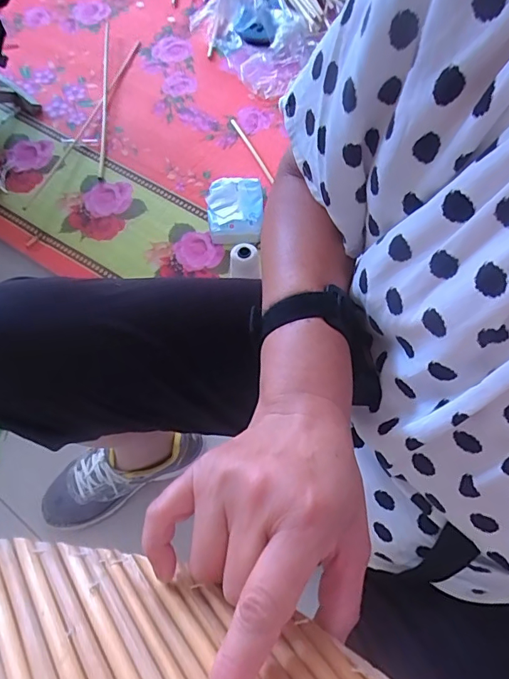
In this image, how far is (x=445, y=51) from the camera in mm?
201

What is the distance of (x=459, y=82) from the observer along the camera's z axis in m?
0.20

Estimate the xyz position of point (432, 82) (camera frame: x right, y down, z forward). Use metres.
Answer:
(0.084, -0.121, 0.211)

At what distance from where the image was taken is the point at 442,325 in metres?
0.24

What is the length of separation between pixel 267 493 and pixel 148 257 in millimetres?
777

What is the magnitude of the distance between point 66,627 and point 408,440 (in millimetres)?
204

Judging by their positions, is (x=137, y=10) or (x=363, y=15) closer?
(x=363, y=15)

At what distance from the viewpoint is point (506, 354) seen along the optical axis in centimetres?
22.5

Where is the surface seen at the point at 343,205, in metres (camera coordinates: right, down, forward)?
(0.061, -0.092, 0.310)

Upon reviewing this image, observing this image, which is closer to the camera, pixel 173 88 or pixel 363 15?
pixel 363 15

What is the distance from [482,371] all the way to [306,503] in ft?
0.40

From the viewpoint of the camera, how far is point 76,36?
1189mm

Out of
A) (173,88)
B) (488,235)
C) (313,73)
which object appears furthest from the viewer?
(173,88)

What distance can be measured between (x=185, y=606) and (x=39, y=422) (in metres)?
0.18

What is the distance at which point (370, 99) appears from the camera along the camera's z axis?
0.839 ft

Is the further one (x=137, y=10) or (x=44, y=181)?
(x=137, y=10)

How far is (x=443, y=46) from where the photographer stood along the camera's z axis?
20.1cm

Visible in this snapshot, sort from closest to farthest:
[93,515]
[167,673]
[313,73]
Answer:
[167,673], [313,73], [93,515]

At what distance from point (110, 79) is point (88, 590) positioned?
118.6 cm

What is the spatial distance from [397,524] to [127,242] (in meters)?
0.74

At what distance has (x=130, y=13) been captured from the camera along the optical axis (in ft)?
4.03

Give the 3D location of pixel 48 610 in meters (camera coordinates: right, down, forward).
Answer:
(-0.095, 0.124, 0.214)

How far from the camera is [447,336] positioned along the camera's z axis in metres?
0.24
